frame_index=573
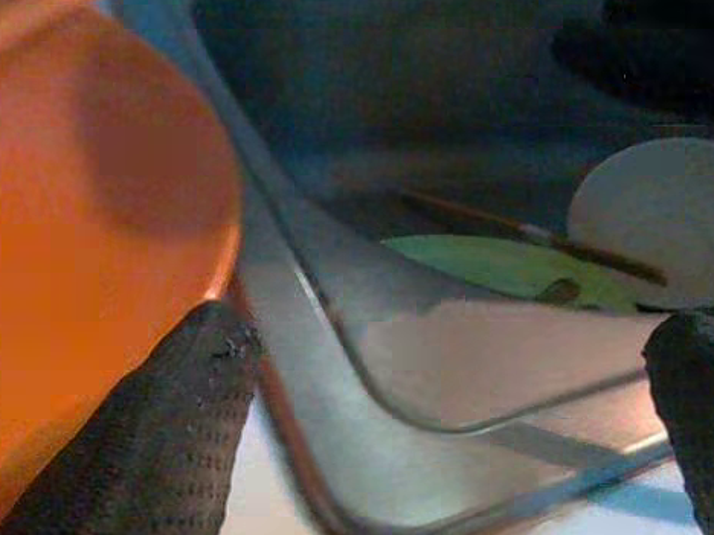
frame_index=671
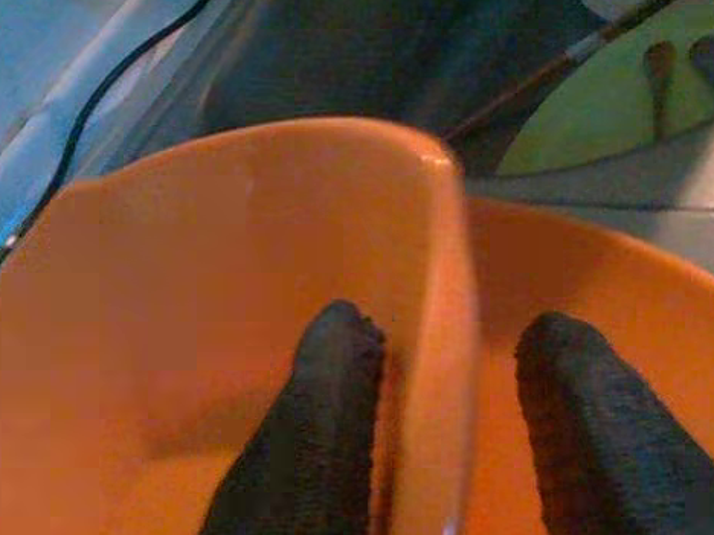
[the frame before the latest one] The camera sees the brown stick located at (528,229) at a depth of 490 mm.
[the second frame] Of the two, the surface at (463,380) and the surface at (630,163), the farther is the surface at (630,163).
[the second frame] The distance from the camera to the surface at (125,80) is 453 mm.
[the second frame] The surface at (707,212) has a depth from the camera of 153 mm.
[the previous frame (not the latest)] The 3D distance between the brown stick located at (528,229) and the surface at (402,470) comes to 383 mm.
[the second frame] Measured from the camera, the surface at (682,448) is 64 mm away.
